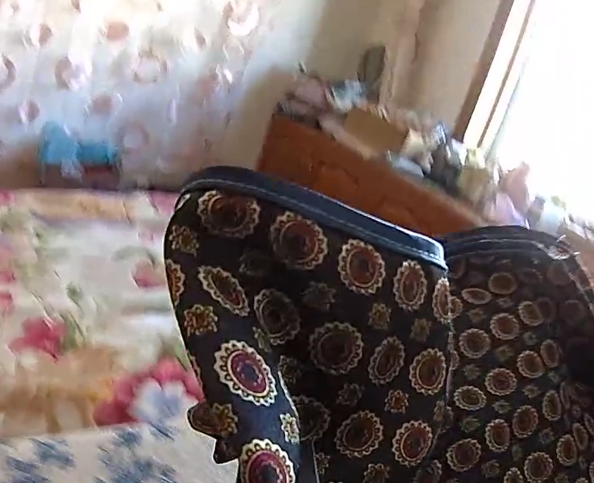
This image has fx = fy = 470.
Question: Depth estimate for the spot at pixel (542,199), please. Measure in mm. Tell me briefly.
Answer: In camera coordinates, the spot at pixel (542,199) has a depth of 1519 mm.

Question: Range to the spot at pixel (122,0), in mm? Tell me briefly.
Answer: The camera is separated from the spot at pixel (122,0) by 1567 mm.

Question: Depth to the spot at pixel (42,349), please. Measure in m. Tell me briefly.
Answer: The spot at pixel (42,349) sits 0.631 m from the camera.

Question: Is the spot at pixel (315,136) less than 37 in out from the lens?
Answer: No

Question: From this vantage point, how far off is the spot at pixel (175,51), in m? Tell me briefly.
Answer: The spot at pixel (175,51) appears at a camera distance of 1.786 m.

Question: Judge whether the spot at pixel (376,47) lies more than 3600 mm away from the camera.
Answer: No

